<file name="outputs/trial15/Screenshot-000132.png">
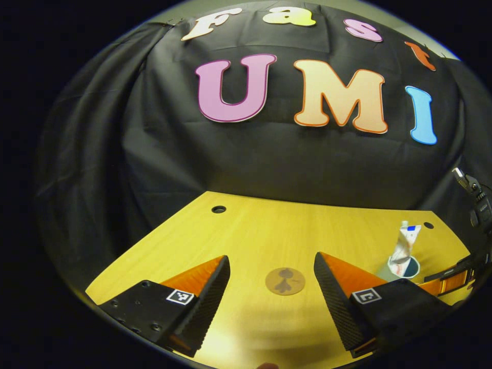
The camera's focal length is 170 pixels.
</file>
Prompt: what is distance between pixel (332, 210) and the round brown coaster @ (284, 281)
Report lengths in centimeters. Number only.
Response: 38.2

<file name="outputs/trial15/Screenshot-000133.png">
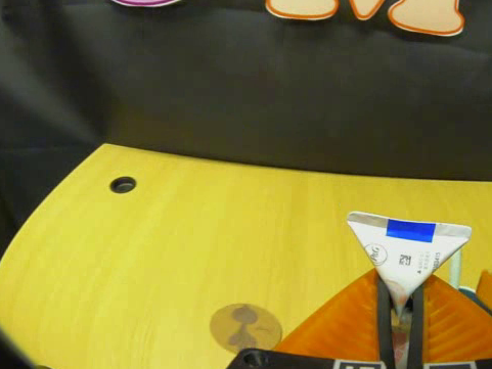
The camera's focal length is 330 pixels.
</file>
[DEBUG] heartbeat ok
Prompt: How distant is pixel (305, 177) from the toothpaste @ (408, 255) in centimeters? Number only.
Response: 54.1

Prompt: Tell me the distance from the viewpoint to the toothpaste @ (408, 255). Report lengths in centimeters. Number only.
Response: 12.2

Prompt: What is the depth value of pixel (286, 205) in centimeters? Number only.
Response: 58.9

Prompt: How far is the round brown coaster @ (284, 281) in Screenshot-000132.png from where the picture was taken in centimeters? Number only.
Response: 29.0

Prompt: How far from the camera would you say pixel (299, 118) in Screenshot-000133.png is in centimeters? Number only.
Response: 61.4

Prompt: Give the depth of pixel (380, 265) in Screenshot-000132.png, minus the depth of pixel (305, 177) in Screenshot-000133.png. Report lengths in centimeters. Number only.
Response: -39.7

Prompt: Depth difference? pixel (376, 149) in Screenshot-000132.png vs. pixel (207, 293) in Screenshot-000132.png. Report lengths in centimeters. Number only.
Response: 38.2

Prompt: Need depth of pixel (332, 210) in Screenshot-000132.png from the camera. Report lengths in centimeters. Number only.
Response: 55.1

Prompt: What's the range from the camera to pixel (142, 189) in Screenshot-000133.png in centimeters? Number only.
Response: 62.5

